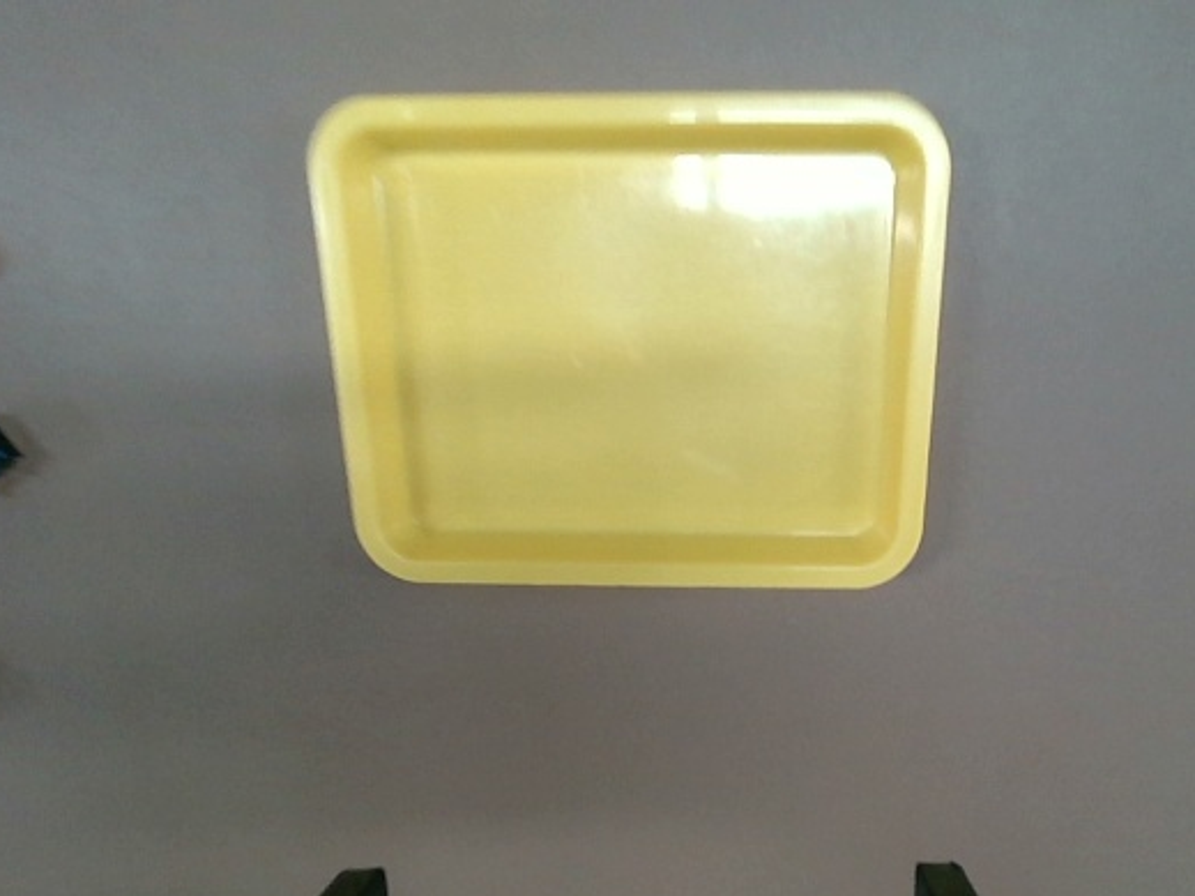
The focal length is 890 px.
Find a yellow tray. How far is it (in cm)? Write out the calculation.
Pixel: (638, 346)
Edge pixels: (330, 340), (935, 340)
Size in the image = 935 − 330 = 605 px
True size ≈ 33.3 cm
Depth = focal length × true size ÷ size in the image = 890 × 33.3 ÷ 605 = 49.0 cm
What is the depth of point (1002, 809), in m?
0.601
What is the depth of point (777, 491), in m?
0.538
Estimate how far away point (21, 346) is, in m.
0.528
